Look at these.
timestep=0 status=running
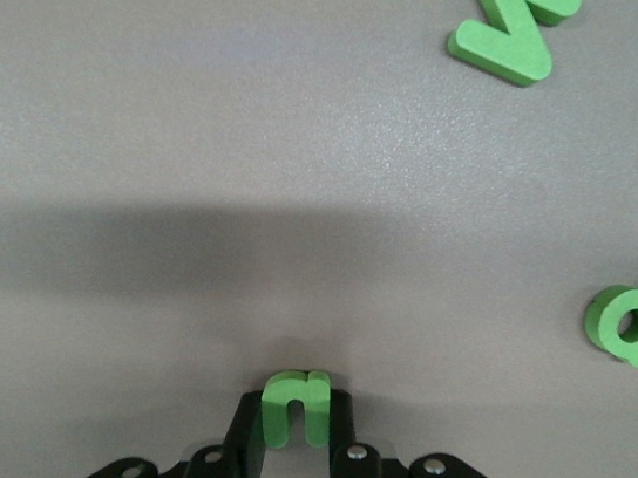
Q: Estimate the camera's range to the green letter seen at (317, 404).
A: It's about 14.4 centimeters away.
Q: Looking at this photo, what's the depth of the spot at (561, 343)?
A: The spot at (561, 343) sits about 15.3 centimeters away.
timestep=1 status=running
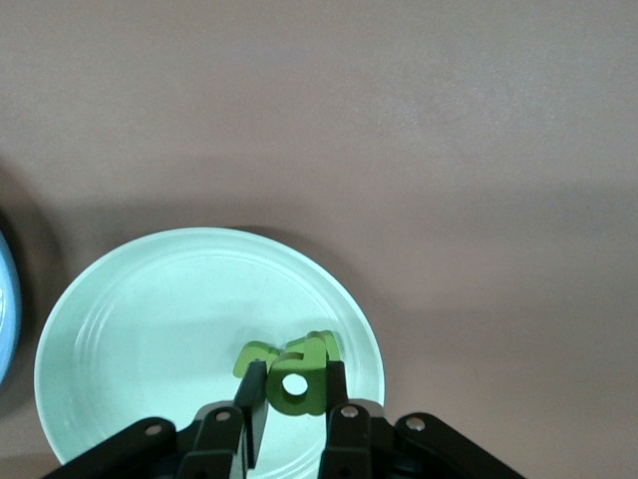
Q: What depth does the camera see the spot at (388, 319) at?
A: The camera is 24.5 centimeters from the spot at (388, 319).
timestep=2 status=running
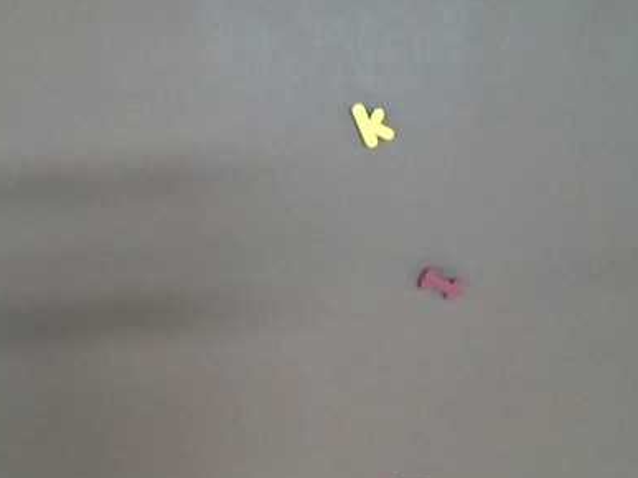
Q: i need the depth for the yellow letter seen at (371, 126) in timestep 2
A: That's 48.4 centimeters.
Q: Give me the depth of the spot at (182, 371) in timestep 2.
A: That's 50.6 centimeters.
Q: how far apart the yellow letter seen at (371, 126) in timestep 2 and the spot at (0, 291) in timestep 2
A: About 31.1 centimeters, straight-line.
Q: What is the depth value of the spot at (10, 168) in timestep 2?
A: Depth: 45.5 centimeters.
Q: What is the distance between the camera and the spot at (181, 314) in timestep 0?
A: Roughly 15.2 centimeters.
